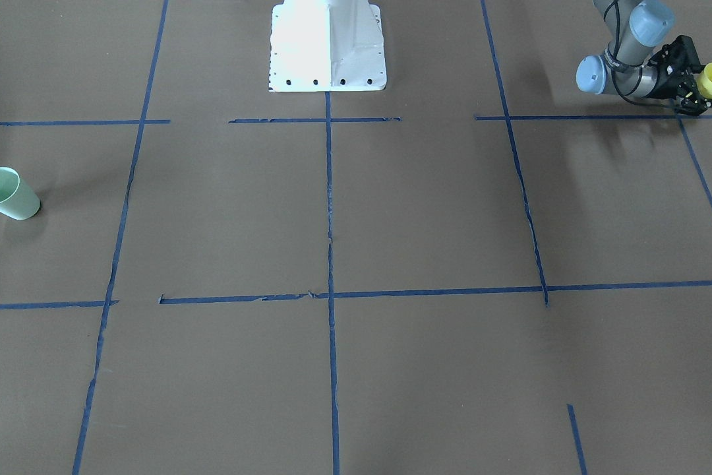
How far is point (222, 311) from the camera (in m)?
0.814
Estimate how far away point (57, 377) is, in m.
0.756
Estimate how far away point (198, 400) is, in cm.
75.3
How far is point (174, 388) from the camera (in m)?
0.757
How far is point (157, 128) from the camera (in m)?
0.966
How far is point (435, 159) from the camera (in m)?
0.966
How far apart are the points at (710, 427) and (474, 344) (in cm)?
41.2
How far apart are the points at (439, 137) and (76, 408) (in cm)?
84.5
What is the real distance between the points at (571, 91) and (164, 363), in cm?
102.4
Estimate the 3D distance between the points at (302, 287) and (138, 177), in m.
0.410
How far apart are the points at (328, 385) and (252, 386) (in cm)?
12.7
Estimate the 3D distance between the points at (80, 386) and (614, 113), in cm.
120.4
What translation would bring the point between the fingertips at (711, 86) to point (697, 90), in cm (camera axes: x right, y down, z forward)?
-8.8, 3.5, -7.8
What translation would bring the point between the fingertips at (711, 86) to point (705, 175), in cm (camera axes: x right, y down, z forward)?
-4.5, 20.7, -4.2
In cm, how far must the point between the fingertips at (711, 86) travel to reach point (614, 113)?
22.0
